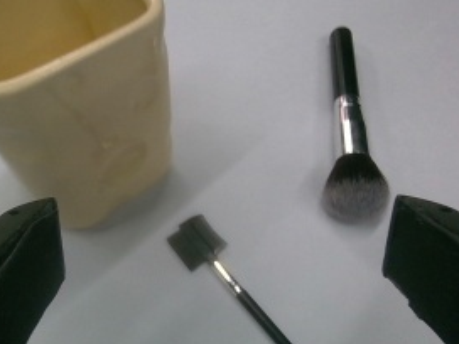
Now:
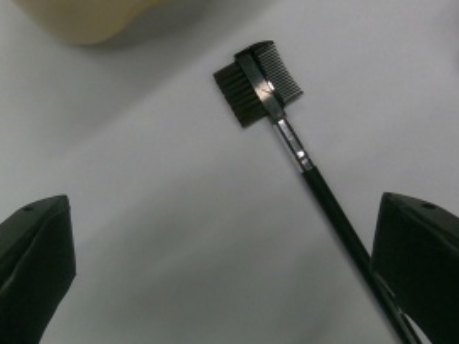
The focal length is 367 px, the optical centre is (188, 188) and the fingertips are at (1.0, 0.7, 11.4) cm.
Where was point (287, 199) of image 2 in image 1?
[228, 317]
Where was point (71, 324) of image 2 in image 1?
out of view
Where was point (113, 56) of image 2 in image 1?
[99, 235]
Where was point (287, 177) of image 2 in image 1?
[226, 301]
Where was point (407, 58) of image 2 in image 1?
[288, 215]
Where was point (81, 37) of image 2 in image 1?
[77, 222]
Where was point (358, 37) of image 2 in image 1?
[255, 207]
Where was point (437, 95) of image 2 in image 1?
[313, 234]
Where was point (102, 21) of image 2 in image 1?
[92, 211]
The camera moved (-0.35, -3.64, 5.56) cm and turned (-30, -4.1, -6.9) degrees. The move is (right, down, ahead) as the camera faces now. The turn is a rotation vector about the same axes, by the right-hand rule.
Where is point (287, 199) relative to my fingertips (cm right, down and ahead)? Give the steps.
Same point in image 1: (228, 317)
Lens distortion: small
Without the rotation = (228, 317) rotated by (30, 4.1, 6.9) degrees = (249, 125)
Disparity in y = 125 - 199 = -74 px
Pixels from centre = 125 - 188 = -63 px
Depth = (focal length * move down - pixels from centre * move ahead) / disparity = (367 * (-3.64) - (-63) * 5.56) / (-74) = (-1335.88 - (-350.28)) / (-74) = -985.6 / (-74) = 13.3 cm
Right of the camera = (x - centre x) * depth / focal length = (287 - 188) * 13.3 / 367 = 3.6 cm
Down from the camera = (y - centre y) * depth / focal length = (199 - 188) * 13.3 / 367 = 0.4 cm
Offset = (right, down, depth) - fingertips = (3.6, 0.4, 13.3) - (1.0, 0.7, 11.4) = (2.6, -0.3, 1.9) cm
Would closing now pinch that exact spot? no
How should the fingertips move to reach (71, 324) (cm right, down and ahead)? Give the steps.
Same point in image 1: out of view, so can't triangulate
Depth: about 13.8 cm
Right of the camera = (x - centre x) * depth / focal length = (71 - 188) * 13.8 / 367 = -4.4 cm
Down from the camera = (y - centre y) * depth / focal length = (324 - 188) * 13.8 / 367 = 5.1 cm
Offset = (right, down, depth) - fingertips = (-4.4, 5.1, 13.8) - (1.0, 0.7, 11.4) = (-5.4, 4.4, 2.4) cm
Would closing now pinch that exact spot? no
